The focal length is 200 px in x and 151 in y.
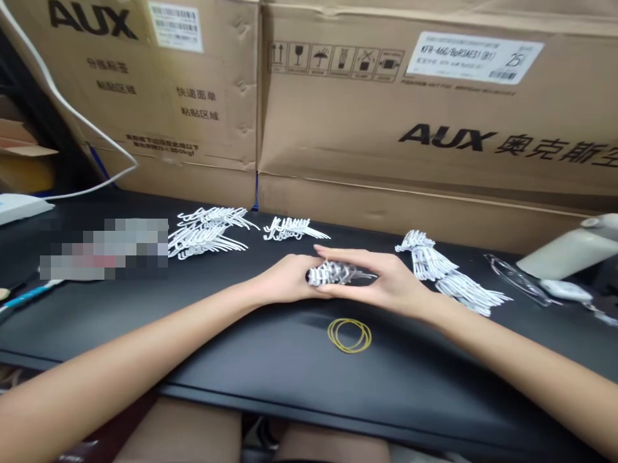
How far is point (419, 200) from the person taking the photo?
0.425 m

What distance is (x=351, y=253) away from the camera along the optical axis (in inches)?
9.21

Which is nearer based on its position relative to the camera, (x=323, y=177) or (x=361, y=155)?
(x=361, y=155)

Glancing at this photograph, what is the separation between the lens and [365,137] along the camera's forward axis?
33.8 centimetres

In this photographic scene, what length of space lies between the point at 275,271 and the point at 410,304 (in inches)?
5.96

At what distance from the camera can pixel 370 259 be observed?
21.9 cm

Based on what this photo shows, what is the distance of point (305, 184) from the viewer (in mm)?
426

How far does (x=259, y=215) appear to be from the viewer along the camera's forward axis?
53.8cm

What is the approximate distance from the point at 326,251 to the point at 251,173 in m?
0.290

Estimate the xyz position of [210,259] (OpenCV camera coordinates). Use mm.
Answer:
(-163, 62, 326)

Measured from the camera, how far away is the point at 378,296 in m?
0.212

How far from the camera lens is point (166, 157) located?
1.338ft

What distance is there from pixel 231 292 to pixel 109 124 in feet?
1.600

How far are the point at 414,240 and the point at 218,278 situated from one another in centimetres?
37.3

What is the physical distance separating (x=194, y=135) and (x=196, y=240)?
26.4cm

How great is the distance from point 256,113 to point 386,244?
39.7 centimetres

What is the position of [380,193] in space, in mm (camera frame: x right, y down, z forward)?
(146, -103, 427)

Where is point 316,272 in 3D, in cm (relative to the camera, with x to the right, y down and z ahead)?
(0.8, 6.5, 24.2)

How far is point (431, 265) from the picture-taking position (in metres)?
0.345
